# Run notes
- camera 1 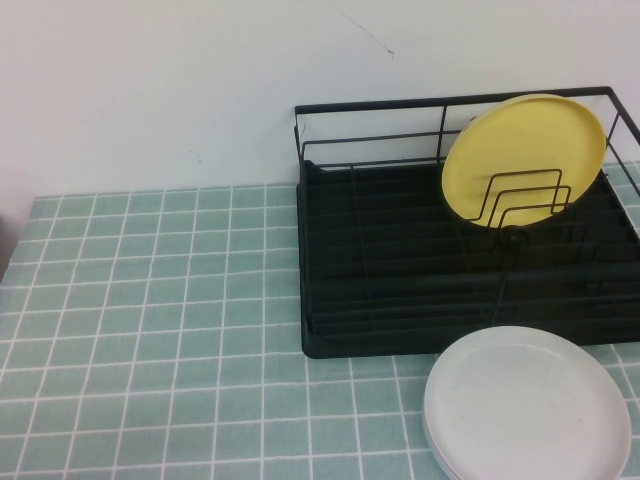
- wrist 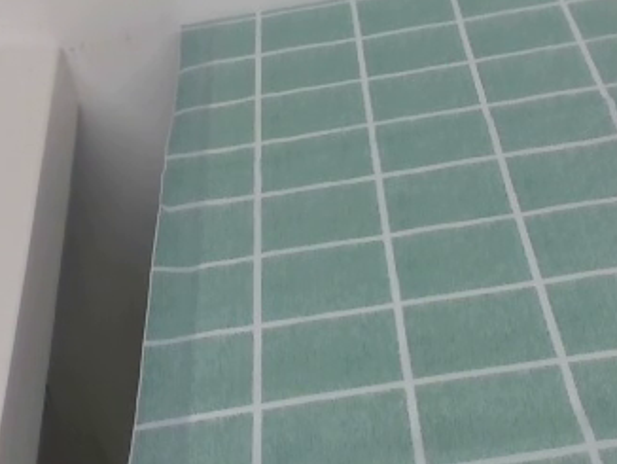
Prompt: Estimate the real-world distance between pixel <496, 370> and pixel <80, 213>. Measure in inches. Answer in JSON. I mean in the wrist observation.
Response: {"answer_in": 13.5}

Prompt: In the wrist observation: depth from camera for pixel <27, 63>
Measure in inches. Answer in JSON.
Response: {"answer_in": 23.2}

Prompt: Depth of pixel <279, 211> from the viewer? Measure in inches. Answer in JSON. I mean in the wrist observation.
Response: {"answer_in": 18.4}

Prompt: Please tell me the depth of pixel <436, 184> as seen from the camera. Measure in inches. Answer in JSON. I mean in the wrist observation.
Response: {"answer_in": 18.2}

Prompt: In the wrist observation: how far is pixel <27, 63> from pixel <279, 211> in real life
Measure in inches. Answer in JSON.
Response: {"answer_in": 7.6}

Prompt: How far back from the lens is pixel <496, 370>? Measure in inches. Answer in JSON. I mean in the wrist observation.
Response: {"answer_in": 14.5}

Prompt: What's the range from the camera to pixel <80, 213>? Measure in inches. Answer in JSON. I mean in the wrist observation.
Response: {"answer_in": 25.6}

